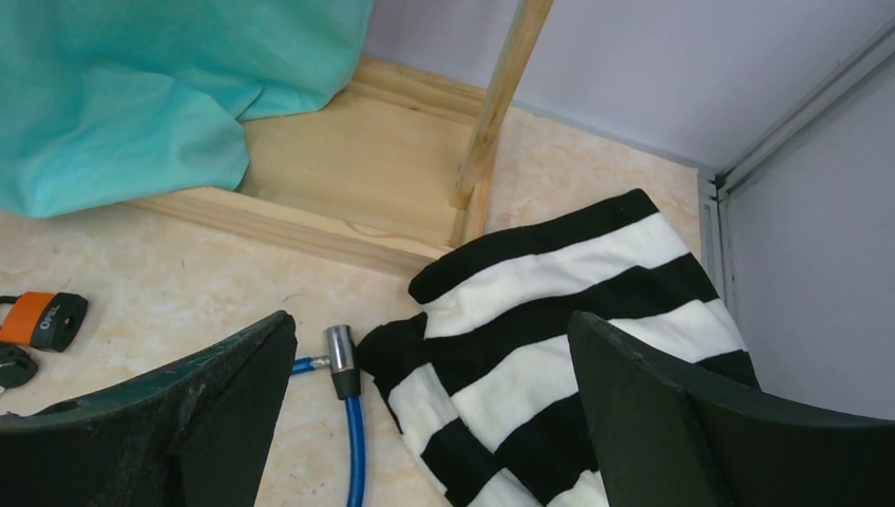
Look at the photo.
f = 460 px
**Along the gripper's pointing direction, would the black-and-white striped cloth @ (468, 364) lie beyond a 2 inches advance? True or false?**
true

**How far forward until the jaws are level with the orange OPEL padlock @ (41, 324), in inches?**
4.1

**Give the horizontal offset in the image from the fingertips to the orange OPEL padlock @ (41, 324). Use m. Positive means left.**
0.309

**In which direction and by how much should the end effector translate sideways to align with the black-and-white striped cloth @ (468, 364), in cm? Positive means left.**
-2.2

